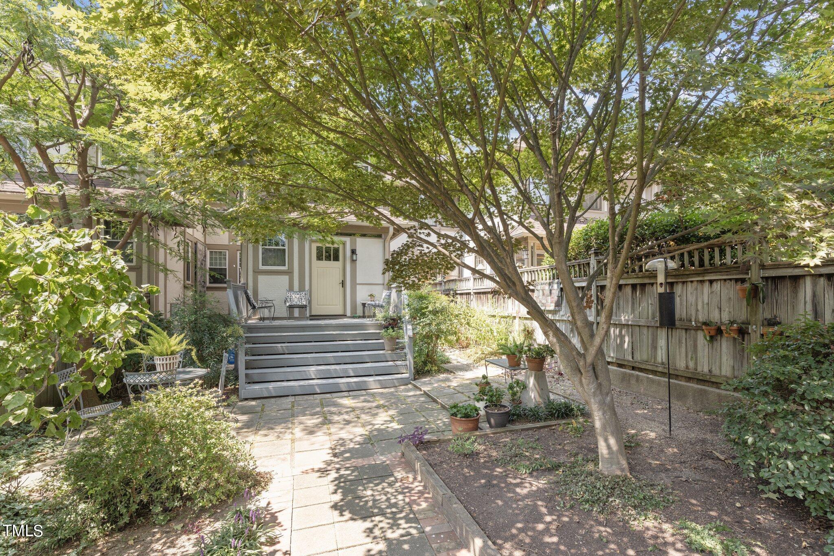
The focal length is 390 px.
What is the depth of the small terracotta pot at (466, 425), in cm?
449.6
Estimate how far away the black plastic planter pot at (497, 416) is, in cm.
466.0
